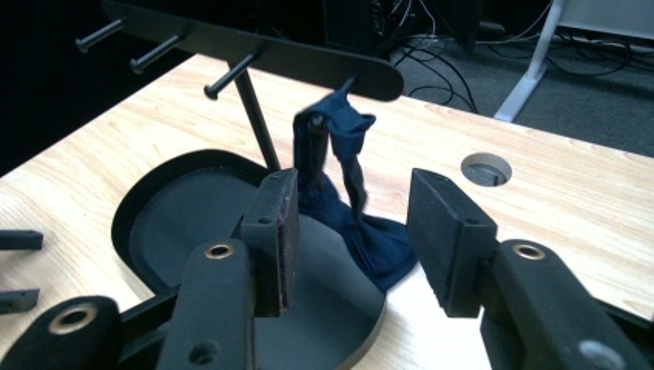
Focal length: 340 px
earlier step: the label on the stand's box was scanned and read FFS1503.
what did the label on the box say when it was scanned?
the label read FFS1503.
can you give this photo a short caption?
gripper reaching toward navy fabric on a black peg stand.
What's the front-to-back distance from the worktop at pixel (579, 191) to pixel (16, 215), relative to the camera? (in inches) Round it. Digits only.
3
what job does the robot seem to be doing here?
it seems to be hanging a dark blue cloth item on a black rack, or taking it off.
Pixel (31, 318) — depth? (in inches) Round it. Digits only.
12
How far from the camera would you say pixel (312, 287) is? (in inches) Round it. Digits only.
11
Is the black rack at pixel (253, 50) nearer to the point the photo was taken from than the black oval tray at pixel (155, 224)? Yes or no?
yes
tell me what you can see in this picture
a black gripper is open in front of a black stand with pegs and a tray base, with a dark blue piece of fabric hanging from it, all on a light wood table.
